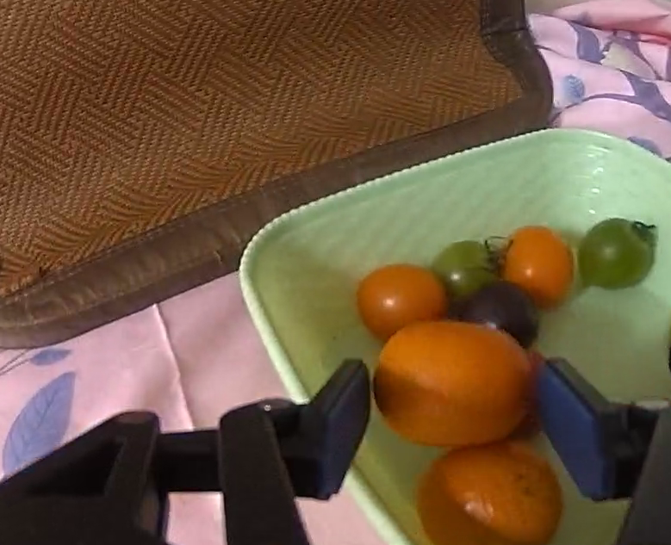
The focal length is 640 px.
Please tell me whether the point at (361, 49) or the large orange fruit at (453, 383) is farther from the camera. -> The point at (361, 49).
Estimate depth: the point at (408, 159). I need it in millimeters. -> About 331 mm.
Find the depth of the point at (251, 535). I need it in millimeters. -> About 70 mm.
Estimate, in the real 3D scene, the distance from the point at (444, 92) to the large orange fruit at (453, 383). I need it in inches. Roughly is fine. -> About 10 in.
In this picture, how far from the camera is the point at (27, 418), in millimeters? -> About 233 mm.
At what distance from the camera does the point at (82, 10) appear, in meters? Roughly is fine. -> About 0.27 m.
